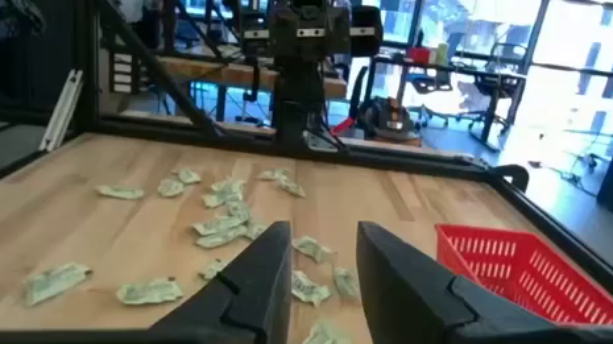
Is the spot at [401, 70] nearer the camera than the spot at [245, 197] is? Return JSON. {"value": false}
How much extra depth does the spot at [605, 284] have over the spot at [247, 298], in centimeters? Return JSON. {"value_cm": 41.6}
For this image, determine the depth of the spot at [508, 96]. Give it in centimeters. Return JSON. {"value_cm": 436.3}
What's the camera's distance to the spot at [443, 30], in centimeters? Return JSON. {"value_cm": 436.9}
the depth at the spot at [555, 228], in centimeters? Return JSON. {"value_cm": 59.0}
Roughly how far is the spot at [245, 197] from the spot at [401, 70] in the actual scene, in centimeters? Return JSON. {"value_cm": 385.6}
